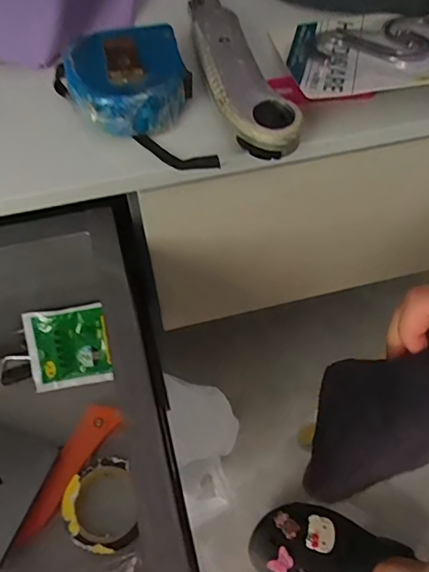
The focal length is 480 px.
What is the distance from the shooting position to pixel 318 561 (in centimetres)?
53.4

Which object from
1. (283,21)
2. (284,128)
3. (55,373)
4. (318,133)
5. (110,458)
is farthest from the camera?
(55,373)

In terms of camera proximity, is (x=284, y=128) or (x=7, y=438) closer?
(x=284, y=128)

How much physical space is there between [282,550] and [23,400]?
0.342m

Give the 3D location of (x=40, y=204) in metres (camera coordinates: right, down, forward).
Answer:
(-0.099, -0.046, 0.272)

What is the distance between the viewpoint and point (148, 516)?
0.363 m

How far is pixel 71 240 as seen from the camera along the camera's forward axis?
1.061 feet

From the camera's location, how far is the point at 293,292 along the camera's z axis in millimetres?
476

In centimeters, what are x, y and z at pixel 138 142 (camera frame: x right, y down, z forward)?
(-4.4, -8.4, 28.1)

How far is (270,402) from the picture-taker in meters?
0.698

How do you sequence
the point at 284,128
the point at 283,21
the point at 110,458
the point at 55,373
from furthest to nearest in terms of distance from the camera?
1. the point at 55,373
2. the point at 110,458
3. the point at 283,21
4. the point at 284,128

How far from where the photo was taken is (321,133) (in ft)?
0.934

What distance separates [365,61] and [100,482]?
348 mm

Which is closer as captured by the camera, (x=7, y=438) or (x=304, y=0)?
(x=304, y=0)

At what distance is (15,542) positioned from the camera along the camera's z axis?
33.6 cm

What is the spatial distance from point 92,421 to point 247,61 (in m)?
0.289

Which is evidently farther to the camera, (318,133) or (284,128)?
(318,133)

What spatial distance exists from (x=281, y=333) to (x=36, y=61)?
0.498 m

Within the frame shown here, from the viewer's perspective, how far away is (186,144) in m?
0.295

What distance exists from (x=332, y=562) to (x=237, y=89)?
0.506m

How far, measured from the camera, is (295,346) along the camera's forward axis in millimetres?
703

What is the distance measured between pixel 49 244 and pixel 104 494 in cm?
19.4

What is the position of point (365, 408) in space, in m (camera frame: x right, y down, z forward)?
(0.090, 0.073, 0.285)
